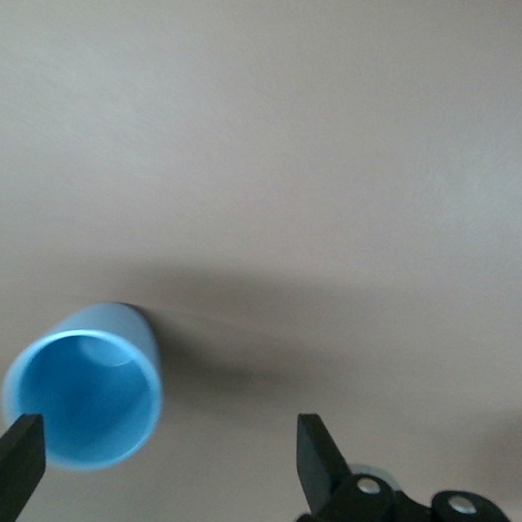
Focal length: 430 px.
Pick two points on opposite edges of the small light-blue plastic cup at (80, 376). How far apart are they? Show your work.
Actual size ≈ 8.0 cm
Edges: (47, 332), (136, 452)
Size in pixels = √((136 − 47)² + (452 − 332)²) = 149 px
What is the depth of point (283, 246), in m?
0.321
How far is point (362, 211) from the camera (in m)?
0.320
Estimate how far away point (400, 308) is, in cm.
33.5
